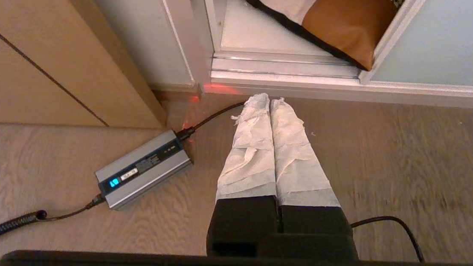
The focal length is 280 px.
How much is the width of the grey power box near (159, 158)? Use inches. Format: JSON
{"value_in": 4.0}
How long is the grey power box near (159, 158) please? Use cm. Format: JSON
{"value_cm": 21.1}
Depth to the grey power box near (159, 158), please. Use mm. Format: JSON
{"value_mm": 673}
